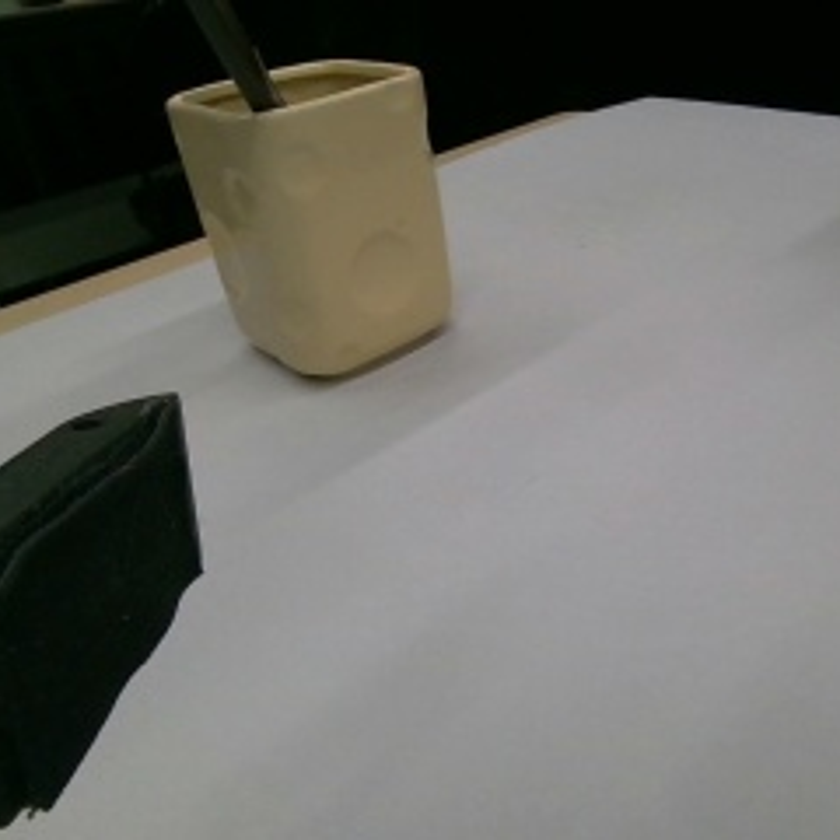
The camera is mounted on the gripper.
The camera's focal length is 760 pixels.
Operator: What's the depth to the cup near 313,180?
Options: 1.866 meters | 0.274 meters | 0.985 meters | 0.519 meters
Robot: 0.274 meters
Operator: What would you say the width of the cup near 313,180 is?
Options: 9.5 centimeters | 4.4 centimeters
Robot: 9.5 centimeters
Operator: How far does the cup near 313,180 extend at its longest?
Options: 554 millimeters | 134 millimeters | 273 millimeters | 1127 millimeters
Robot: 134 millimeters
